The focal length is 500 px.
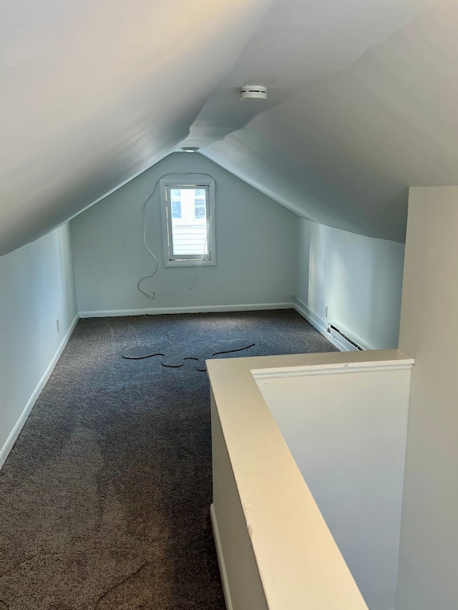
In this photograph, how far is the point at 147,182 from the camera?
5520 millimetres

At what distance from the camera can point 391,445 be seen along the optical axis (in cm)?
213

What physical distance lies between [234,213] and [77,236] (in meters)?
1.76

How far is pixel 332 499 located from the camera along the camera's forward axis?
6.92 ft

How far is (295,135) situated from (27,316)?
7.15 ft

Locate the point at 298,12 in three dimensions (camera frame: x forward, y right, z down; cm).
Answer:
(122, 17, -71)

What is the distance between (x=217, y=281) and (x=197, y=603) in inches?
171

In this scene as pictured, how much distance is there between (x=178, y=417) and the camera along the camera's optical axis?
3232 mm

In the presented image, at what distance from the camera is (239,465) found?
1.32 meters

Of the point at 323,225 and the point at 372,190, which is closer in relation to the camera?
the point at 372,190

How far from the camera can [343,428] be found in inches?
80.8

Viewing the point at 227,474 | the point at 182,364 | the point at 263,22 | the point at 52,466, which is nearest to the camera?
the point at 263,22

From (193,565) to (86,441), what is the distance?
123cm

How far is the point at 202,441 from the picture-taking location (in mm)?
2923

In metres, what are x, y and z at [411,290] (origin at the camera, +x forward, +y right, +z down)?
(2.03, 0.75, -0.06)

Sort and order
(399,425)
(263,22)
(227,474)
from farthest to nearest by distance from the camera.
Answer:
(399,425), (227,474), (263,22)

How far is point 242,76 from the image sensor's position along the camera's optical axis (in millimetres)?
1743

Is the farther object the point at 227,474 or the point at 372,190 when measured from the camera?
the point at 372,190

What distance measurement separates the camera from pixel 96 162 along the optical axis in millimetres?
1902

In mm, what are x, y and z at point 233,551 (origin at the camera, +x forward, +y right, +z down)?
(1542, 14, 774)

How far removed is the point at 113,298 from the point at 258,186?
2082mm

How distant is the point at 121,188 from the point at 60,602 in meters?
4.42

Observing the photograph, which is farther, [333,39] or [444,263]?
[444,263]
